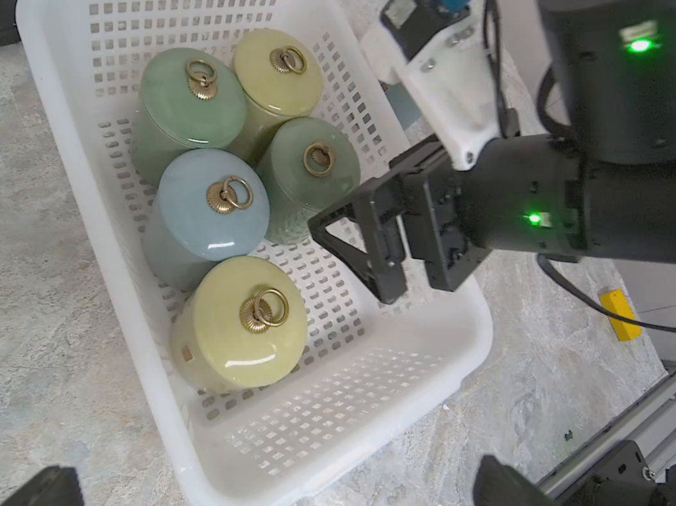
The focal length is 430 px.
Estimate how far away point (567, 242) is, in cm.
19.4
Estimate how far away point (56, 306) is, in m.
0.317
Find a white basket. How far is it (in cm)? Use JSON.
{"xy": [256, 448], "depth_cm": 29.2}
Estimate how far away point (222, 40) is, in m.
0.394
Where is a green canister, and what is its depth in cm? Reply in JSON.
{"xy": [192, 98], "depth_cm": 31.4}
